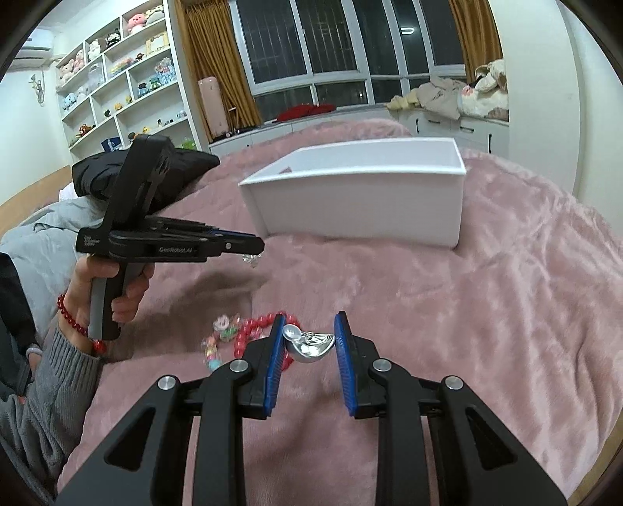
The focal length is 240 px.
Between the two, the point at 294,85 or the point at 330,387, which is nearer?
the point at 330,387

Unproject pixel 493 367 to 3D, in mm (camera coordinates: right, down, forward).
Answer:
(118, 70, 110)

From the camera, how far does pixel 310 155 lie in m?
0.424

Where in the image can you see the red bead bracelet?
[257,335]

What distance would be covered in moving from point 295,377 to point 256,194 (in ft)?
0.845

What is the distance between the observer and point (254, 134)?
1.774m

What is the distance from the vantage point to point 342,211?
28.6cm

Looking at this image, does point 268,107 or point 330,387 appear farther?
point 268,107

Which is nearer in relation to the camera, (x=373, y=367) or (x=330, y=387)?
(x=373, y=367)

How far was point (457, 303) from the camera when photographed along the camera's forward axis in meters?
0.174

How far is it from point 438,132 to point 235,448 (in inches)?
81.27

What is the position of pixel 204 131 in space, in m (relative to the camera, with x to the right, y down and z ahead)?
(-0.880, -1.046, 1.620)

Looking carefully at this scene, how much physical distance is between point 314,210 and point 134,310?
9.65 inches

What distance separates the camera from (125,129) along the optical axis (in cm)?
116.1

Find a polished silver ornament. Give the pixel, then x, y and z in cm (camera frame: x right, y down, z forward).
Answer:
(308, 346), at (-0.2, 4.2, 11.0)

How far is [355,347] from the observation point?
0.089 m

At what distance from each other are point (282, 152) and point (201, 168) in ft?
0.950

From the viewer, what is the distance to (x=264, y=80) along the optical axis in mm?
1942

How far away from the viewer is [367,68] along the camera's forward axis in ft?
6.779
